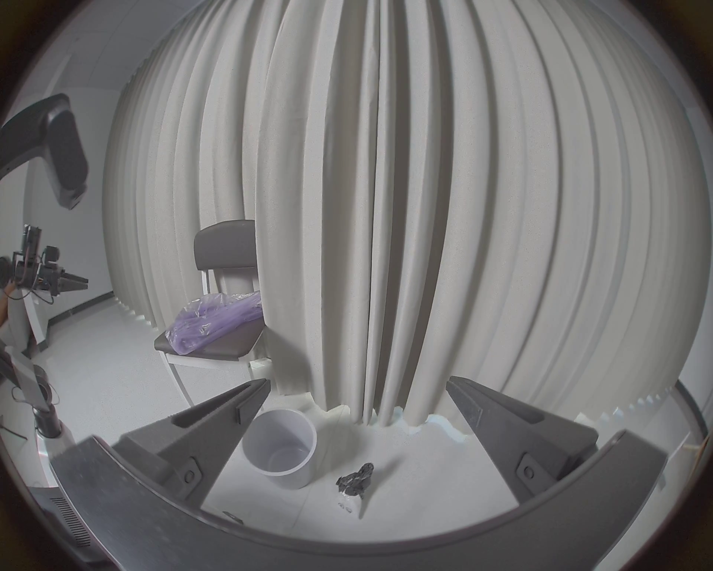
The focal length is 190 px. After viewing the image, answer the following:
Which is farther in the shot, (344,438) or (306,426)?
(344,438)

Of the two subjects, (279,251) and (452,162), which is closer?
(452,162)

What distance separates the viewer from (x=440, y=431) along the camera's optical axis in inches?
26.70

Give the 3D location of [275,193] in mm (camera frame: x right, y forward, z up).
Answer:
(-256, 550, 298)

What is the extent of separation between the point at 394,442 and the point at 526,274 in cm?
77.2

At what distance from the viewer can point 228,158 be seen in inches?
25.55

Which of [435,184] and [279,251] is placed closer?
[435,184]

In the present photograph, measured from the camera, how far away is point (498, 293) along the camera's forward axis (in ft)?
1.631

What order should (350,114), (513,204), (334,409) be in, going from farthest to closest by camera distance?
1. (334,409)
2. (350,114)
3. (513,204)

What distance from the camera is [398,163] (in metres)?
0.457

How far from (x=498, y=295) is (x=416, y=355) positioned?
0.342m

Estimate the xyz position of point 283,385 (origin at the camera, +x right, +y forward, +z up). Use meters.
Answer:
(-0.334, 0.801, -0.453)

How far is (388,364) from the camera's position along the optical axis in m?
0.657

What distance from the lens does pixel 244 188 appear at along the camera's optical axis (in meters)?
0.730

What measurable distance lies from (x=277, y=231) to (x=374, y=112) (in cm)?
45.3

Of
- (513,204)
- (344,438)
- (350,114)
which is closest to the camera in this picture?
(513,204)

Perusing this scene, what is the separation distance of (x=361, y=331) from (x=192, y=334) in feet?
1.710

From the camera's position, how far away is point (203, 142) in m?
0.603

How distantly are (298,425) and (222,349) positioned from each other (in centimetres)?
34.7

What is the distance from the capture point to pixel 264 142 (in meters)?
0.484

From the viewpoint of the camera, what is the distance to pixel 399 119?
41.1 cm

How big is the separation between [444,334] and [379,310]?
0.732ft

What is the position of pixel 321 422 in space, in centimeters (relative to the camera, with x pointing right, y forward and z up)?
(-14.8, 72.2, -58.5)
